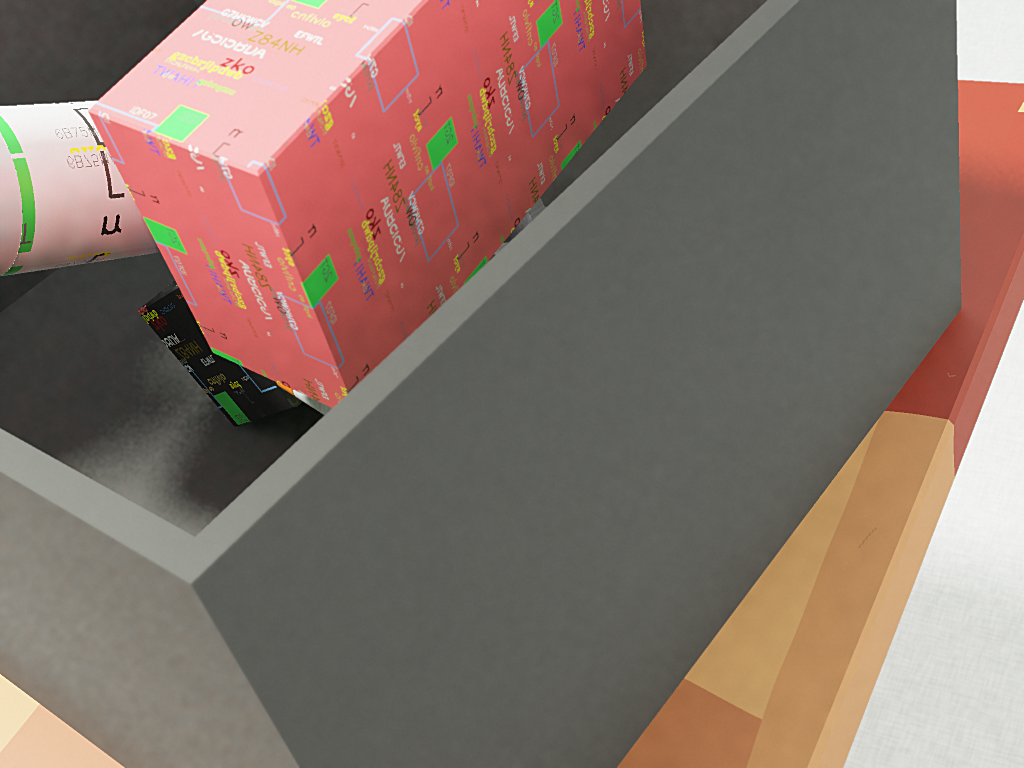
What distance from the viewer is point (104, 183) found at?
0.492m

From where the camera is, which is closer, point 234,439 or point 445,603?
point 445,603

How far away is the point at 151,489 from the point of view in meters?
0.522

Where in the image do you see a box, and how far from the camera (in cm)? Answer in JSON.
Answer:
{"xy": [353, 160], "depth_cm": 34.4}

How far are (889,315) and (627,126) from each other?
0.141m

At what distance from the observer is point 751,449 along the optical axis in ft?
1.307

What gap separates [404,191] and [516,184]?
5.9 centimetres

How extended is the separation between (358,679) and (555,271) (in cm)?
9.7

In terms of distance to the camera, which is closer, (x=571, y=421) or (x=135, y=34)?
(x=571, y=421)

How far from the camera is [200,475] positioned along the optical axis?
521mm

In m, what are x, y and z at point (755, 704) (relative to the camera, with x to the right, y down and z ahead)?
(0.070, 0.093, 0.395)

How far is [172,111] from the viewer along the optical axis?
0.334 m

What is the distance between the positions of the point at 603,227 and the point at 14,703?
0.282 meters

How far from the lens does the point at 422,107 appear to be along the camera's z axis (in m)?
0.362

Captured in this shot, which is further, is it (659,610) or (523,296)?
(659,610)

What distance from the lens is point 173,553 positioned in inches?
9.76

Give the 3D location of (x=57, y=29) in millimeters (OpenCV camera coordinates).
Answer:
(-207, -161, 622)

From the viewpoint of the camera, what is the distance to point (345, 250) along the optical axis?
0.355 m
